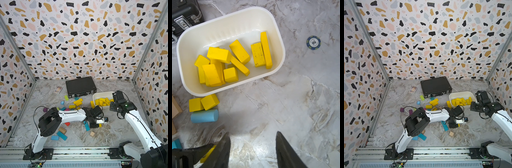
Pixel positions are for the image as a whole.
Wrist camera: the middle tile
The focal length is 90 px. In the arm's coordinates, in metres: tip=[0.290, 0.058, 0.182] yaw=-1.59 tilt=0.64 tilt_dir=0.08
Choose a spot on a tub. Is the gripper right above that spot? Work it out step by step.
Tub: pixel (230, 24)
Going straight down, the gripper lands at: (257, 114)
Error right in the image ~ -0.073 m
Error up in the image ~ 0.220 m
Image right, in the arm's axes = (cos(yaw), sin(yaw)) = (cos(-1.59), sin(-1.59)) = (-0.019, -1.000)
Image up, in the arm's axes = (-sin(yaw), cos(yaw)) = (1.000, -0.019)
Move = error right * image right + error up * image up = -0.073 * (-0.019, -1.000) + 0.220 * (1.000, -0.019) = (0.221, 0.069) m
Target = tip + move = (0.290, 0.058) + (0.221, 0.069) = (0.511, 0.127) m
Distance to move = sqrt(0.221**2 + 0.069**2) = 0.232 m
Lined up (within 0.02 m)? 0.232 >= 0.02, so no
